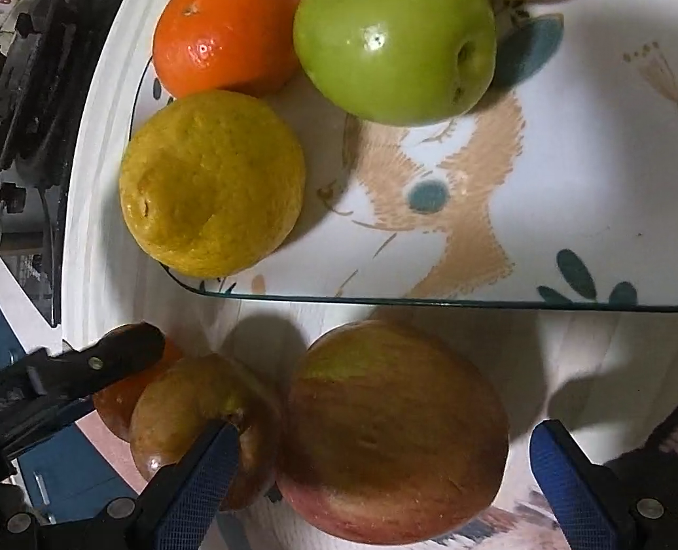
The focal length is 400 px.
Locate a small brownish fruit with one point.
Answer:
[203,419]

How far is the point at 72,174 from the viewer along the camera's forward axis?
287 millimetres

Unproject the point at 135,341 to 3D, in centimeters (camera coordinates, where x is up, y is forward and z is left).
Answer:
(-2.8, 17.0, 9.5)

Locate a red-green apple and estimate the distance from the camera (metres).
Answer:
(393, 432), 0.086 metres

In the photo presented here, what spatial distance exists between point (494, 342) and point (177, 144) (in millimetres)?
115

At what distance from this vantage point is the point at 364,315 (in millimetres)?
150

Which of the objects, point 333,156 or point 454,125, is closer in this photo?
point 454,125

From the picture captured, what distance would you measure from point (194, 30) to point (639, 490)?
0.223 metres

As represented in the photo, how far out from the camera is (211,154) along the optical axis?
10.4cm

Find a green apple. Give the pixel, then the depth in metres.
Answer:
[393,35], 0.083 metres

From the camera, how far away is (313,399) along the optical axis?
0.305 feet

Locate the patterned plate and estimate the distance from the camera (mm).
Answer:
(616,163), 96 mm

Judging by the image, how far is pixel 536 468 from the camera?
9.5cm

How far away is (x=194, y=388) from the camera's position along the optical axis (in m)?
0.137

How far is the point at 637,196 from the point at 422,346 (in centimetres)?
7.7

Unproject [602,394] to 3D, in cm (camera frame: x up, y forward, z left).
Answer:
(-3.7, 10.7, -8.5)

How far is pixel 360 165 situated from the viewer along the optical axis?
14.0 centimetres

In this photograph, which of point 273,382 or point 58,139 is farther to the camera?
point 58,139

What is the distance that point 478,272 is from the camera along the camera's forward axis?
10.6cm

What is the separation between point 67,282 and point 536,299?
0.356 m
